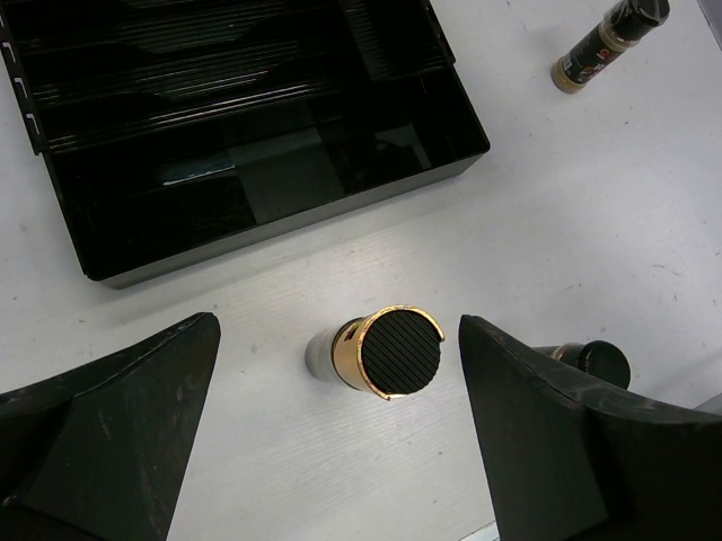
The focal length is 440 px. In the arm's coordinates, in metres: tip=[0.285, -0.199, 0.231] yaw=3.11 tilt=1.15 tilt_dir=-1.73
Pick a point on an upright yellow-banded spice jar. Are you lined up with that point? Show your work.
Upright yellow-banded spice jar: at (388, 352)
Spot straight below the gripper: (275, 359)
Gap right in the picture ~ 0.034 m
Gap up in the picture ~ -0.005 m
Picture right, in the arm's axes = (cos(yaw), sin(yaw)) = (cos(3.11), sin(3.11)) = (-1.000, 0.032)
Picture up, in the arm's axes = (-sin(yaw), cos(yaw)) = (-0.032, -1.000)
Move = gap right * picture right + gap up * picture up = 0.034 * (-1.000, 0.032) + (-0.005) * (-0.032, -1.000) = (-0.034, 0.006) m
Target = tip + move = (0.285, -0.199) + (-0.034, 0.006) = (0.251, -0.193) m
Length of the move = sqrt((-0.034)**2 + 0.006**2) = 0.035 m
Lined up (within 0.02 m)? 0.035 >= 0.02, so no
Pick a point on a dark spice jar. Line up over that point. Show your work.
Dark spice jar: at (593, 360)
Spot straight below the gripper: (275, 359)
Gap right in the picture ~ 0.203 m
Gap up in the picture ~ -0.003 m
Picture right, in the arm's axes = (cos(yaw), sin(yaw)) = (cos(3.11), sin(3.11)) = (-1.000, 0.032)
Picture up, in the arm's axes = (-sin(yaw), cos(yaw)) = (-0.032, -1.000)
Move = gap right * picture right + gap up * picture up = 0.203 * (-1.000, 0.032) + (-0.003) * (-0.032, -1.000) = (-0.203, 0.009) m
Target = tip + move = (0.285, -0.199) + (-0.203, 0.009) = (0.082, -0.190) m
Length of the move = sqrt((-0.203)**2 + 0.009**2) = 0.203 m
Lined up already (within 0.02 m)? 0.203 >= 0.02, so no
